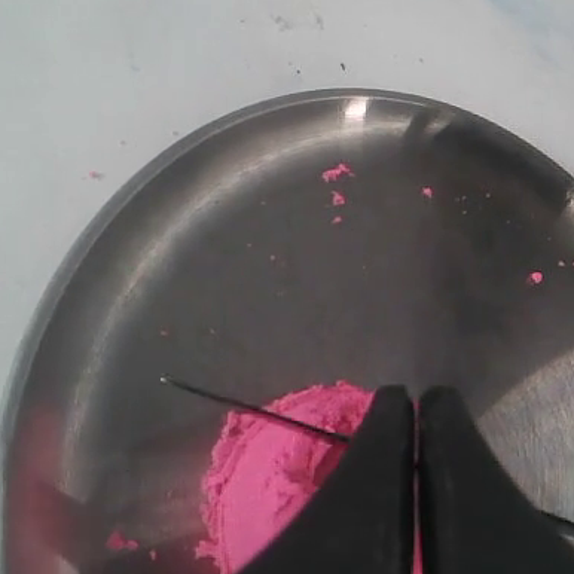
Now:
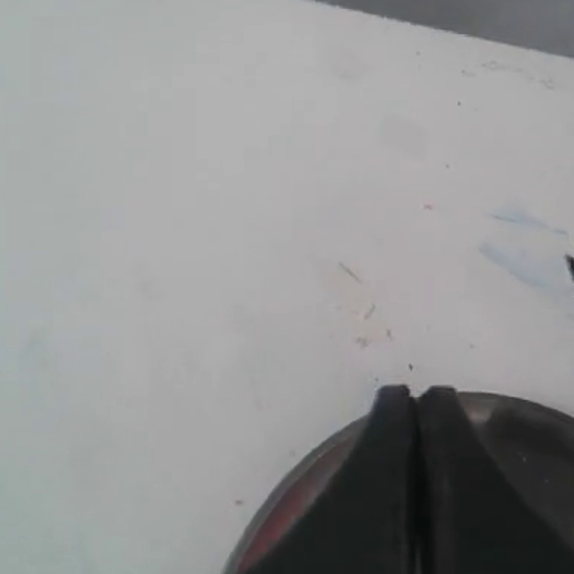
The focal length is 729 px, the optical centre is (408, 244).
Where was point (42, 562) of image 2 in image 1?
out of view
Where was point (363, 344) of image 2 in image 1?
[283, 25]
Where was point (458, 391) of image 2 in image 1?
[403, 100]
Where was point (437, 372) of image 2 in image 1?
[376, 78]
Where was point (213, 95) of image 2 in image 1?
out of view
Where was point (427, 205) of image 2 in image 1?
out of view
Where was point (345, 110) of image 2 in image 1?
out of view
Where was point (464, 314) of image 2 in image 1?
[418, 20]
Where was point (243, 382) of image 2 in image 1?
[109, 36]
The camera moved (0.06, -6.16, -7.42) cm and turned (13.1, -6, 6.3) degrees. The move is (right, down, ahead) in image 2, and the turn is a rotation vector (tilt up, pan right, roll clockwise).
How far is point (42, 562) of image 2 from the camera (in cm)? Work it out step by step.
Same point in image 1: out of view, so can't triangulate
Depth ≈ 25.6 cm
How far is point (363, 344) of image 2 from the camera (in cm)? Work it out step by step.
Same point in image 1: (283, 25)
Lens distortion: small
Corrected for the turn = (283, 25) rotated by (-13.1, 6, -6.3) degrees = (351, 209)
Parallax in y = 209 - 344 = -135 px
Pixels from centre = 209 - 244 = -35 px
Depth = (focal length · move down - pixels from centre · move ahead) / parallax = (729 · (-6.16) - (-35) · (-7.42)) / (-135) = (-4490.64 - 259.7) / (-135) = -4750.34 / (-135) = 35.2 cm
